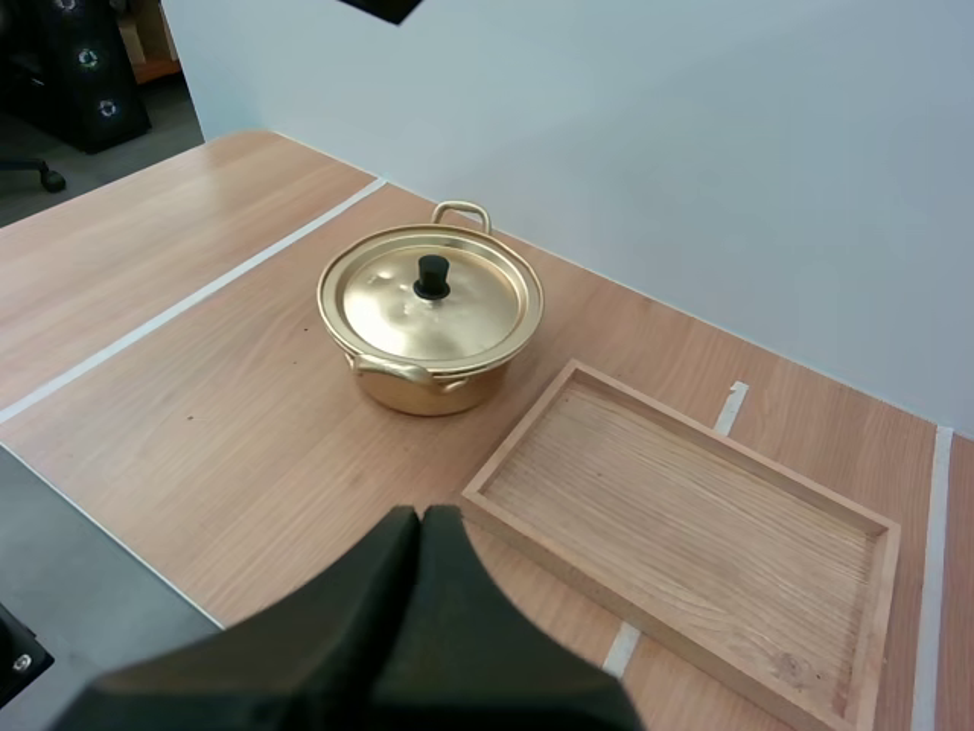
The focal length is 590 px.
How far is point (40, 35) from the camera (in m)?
1.697
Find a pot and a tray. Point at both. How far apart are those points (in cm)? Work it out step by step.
Pot: pixel (431, 312), depth ≈ 42.7 cm
Tray: pixel (854, 533), depth ≈ 41.0 cm
Gap in the image plane ≈ 33.6 cm
Depth gap = 42.7 − 41.0 = 1.7 cm
Straight-line distance = √(gap in the image plane² + depth gap²) = √(33.6² + 1.7²) = 33.6 cm
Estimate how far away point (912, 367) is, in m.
0.484
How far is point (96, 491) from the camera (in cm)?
38.9
